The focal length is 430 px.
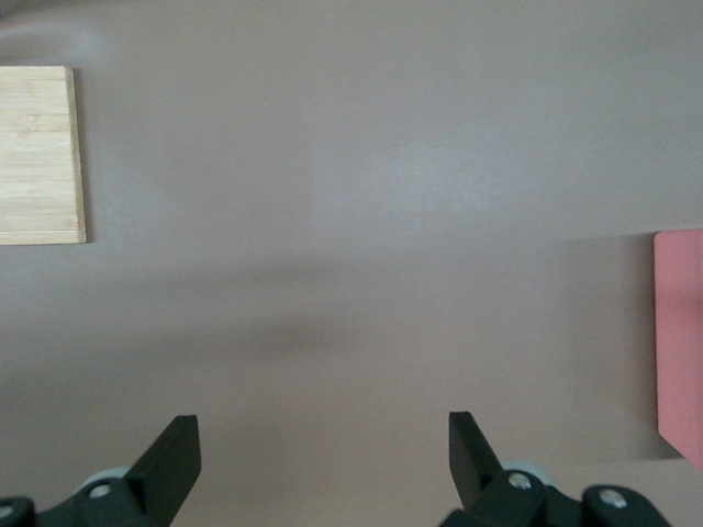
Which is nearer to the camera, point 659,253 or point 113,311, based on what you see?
point 659,253

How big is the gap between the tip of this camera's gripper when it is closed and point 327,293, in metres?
0.443

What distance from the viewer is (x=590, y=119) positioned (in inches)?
22.50

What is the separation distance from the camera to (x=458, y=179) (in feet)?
1.918

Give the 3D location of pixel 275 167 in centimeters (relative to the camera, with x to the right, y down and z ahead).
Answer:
(-11.0, -13.6, 58.9)

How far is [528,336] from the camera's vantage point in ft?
1.983

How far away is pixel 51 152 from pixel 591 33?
2.455 ft

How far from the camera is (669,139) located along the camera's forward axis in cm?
57.2

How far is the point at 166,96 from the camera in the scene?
58.3cm

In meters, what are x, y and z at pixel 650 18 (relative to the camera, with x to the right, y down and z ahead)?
(0.391, -0.326, 0.556)

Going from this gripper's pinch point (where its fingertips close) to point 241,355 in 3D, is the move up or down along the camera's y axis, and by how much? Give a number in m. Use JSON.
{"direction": "down", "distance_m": 0.071}

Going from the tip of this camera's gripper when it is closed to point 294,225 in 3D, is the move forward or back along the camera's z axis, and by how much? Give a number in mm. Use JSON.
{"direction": "forward", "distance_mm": 433}

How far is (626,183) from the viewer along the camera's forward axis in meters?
0.579

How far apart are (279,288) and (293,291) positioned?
0.068ft

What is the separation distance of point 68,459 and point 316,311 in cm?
44.5

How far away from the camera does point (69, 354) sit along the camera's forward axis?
62.3 cm

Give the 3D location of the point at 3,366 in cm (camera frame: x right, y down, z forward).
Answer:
(-52.0, 15.0, 62.5)

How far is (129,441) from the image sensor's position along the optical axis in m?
0.634

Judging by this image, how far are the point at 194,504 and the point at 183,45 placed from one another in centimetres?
66.9

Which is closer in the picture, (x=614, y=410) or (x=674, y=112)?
(x=674, y=112)

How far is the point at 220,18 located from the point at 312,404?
55.5cm

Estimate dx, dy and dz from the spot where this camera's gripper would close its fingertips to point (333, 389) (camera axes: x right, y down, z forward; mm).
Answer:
(-20, 121, 456)

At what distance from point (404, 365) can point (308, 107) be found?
1.268 ft

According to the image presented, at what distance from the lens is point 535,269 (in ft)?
1.950

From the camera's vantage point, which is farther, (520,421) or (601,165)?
(520,421)
